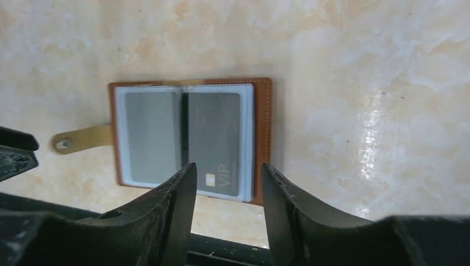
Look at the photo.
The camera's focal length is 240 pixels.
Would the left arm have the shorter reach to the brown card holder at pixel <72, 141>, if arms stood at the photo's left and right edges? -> yes
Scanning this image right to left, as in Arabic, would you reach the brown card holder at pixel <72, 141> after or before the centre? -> after
